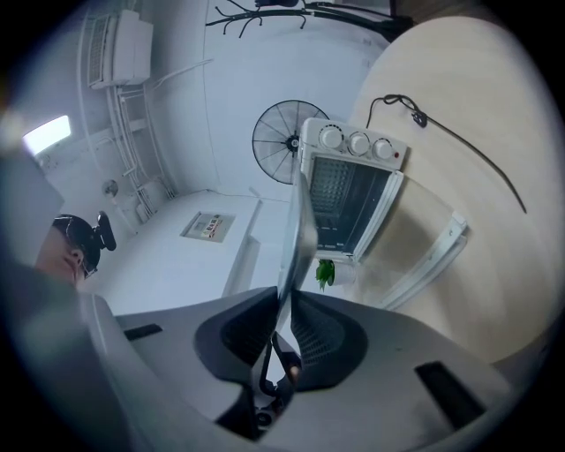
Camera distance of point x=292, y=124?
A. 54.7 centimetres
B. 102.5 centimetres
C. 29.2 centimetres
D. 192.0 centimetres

B

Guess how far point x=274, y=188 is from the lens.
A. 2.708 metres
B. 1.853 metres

B

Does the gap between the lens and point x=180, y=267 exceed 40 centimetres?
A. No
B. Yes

B

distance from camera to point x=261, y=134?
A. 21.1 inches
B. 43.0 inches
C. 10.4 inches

B

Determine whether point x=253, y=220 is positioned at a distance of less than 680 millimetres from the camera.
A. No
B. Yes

A

